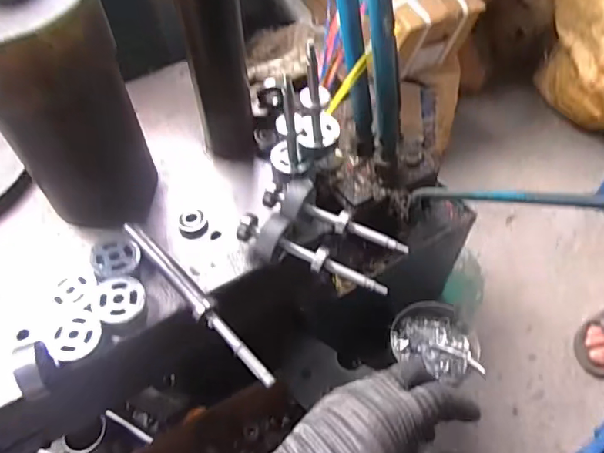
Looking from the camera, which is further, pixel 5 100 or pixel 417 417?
pixel 5 100

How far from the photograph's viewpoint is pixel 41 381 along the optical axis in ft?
1.413

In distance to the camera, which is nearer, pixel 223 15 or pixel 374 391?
pixel 374 391

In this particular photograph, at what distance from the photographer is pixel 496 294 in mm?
1045

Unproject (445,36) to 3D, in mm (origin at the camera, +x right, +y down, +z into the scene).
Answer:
(291, -385, 1057)

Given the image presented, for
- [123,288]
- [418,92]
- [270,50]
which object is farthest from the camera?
[418,92]

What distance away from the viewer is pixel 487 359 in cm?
94.0

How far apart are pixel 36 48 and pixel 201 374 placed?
25.98 inches

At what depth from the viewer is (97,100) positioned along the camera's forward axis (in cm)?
43.4

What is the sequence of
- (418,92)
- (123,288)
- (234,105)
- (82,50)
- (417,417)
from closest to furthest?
(417,417)
(82,50)
(123,288)
(234,105)
(418,92)

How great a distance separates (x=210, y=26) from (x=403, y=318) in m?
0.492

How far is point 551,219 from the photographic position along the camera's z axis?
1121 mm

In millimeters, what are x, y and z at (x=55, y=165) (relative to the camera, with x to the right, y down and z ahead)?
(-245, -60, 484)

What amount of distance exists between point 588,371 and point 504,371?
0.479 feet

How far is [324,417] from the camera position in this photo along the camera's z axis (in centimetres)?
32.9

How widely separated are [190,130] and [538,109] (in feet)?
3.585

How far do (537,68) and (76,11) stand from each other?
4.359 ft

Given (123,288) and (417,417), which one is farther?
(123,288)

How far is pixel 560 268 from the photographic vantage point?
41.98 inches

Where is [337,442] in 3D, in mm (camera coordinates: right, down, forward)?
(22, 137, 310)

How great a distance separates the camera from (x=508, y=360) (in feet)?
3.049

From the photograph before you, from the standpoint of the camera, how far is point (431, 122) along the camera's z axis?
1.149 metres

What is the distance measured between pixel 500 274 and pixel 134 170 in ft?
2.670
